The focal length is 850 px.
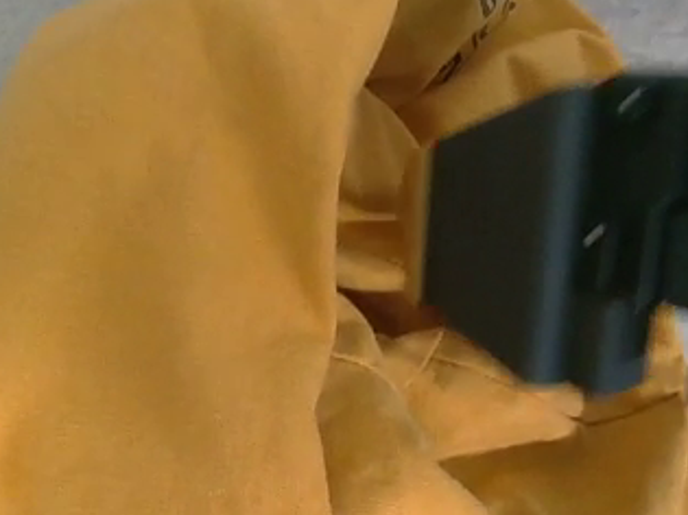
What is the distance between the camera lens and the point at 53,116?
0.509 feet

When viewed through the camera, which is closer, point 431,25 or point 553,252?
point 553,252

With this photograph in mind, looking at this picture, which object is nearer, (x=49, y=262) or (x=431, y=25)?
(x=49, y=262)

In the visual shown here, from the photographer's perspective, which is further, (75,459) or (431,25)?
(431,25)

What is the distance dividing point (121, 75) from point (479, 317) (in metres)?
0.084

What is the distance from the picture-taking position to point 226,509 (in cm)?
14.8

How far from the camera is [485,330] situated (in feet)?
0.576

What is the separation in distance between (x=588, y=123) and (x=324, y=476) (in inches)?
3.19

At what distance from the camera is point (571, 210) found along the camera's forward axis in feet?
0.528

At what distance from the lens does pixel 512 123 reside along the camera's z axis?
167mm

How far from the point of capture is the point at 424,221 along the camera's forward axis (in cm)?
18.9

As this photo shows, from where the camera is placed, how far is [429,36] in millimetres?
238

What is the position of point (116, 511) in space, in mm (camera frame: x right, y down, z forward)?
(-40, 45, 147)

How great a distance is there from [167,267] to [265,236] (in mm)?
19

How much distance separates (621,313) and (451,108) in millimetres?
116

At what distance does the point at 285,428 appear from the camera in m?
0.152

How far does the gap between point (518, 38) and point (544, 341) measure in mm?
140

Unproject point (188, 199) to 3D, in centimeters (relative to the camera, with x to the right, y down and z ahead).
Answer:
(-2.8, -1.0, 15.8)

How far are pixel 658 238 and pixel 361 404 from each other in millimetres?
66

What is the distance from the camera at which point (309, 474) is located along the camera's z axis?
0.495 ft

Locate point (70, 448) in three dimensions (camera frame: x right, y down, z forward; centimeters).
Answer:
(-4.8, 3.4, 14.9)
